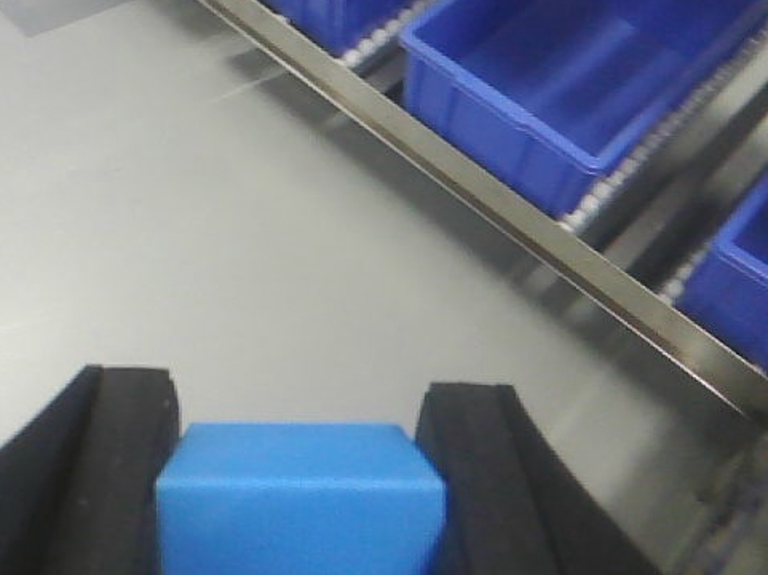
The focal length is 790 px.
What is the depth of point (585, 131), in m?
1.302
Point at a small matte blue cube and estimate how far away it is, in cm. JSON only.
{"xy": [300, 529], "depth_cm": 10.3}
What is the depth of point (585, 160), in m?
1.088
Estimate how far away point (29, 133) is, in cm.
146.5
